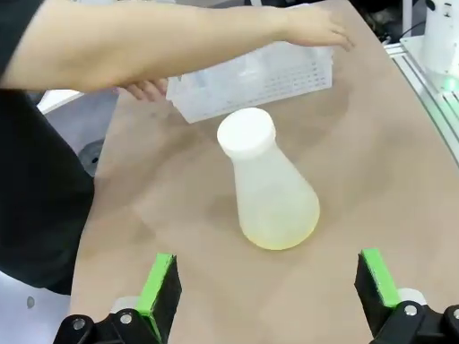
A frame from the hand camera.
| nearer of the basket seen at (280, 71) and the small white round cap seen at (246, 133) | The small white round cap |
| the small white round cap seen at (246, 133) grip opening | 5 cm |
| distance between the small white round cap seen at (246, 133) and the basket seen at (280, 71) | 26 cm |
